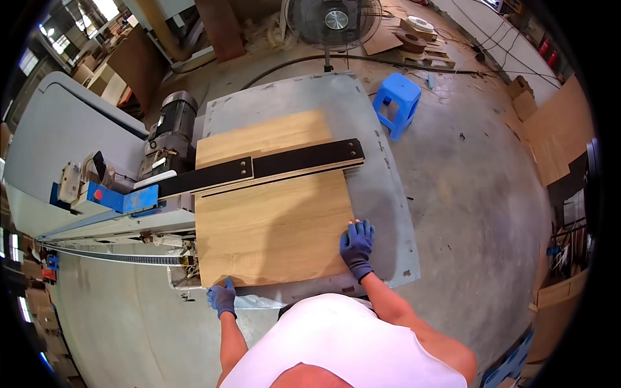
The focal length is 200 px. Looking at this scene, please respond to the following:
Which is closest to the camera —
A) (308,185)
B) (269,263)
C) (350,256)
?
(350,256)

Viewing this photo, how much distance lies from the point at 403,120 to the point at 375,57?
1017mm

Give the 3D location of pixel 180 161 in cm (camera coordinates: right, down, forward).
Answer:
(-51.1, -12.0, 76.0)

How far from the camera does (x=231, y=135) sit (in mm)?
786

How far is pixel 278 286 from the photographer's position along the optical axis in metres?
0.609

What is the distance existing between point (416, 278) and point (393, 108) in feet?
5.456

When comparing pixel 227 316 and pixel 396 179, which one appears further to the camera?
pixel 396 179

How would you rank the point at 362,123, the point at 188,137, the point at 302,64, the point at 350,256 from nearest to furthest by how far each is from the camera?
the point at 350,256
the point at 362,123
the point at 188,137
the point at 302,64

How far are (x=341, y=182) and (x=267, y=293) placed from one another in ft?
1.515

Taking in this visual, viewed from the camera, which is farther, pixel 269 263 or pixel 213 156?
pixel 213 156

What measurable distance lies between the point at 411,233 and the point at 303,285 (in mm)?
417

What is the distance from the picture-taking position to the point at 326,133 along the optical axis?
2.296 feet

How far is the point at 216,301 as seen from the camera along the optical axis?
0.516m

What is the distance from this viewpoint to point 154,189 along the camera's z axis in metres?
0.622

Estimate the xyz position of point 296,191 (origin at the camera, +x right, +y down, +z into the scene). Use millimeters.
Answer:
(-1, 7, 687)

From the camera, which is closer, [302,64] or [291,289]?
[291,289]

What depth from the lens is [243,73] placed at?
6.285 feet

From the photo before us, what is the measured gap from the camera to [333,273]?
0.607 m

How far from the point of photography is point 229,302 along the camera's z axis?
50.1 centimetres

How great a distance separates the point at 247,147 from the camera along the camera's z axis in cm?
75.3

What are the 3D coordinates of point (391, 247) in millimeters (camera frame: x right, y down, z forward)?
(333, 205, 617)

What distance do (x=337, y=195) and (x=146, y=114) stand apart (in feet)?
8.572

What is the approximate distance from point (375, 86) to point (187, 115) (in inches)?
66.32
